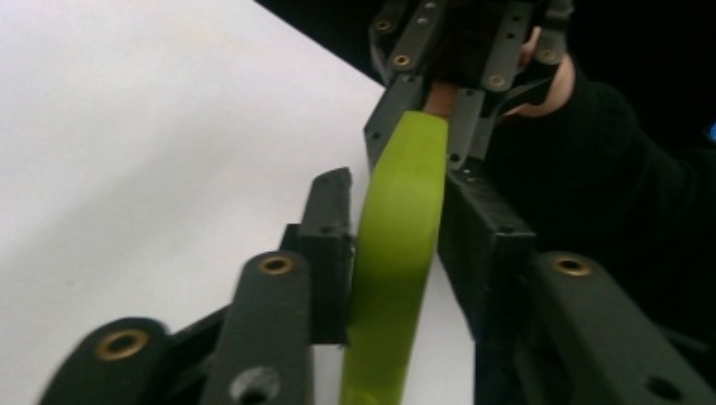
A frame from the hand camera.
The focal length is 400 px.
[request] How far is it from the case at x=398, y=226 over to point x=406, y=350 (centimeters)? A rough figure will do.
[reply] Looks like 3 centimeters.
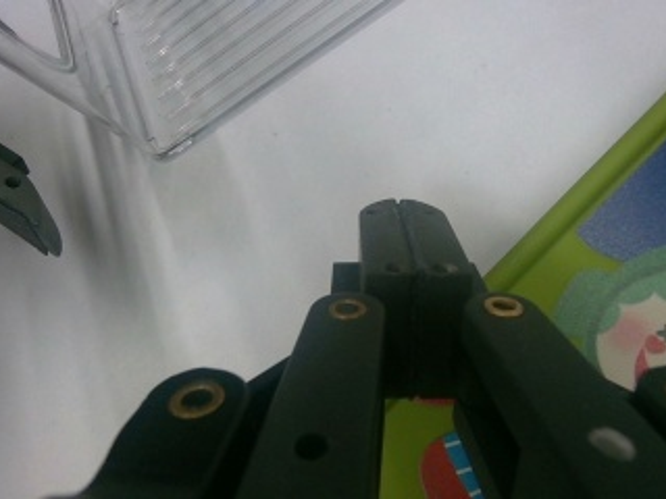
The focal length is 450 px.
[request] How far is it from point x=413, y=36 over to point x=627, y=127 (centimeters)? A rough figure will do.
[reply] Looks like 7 centimeters.
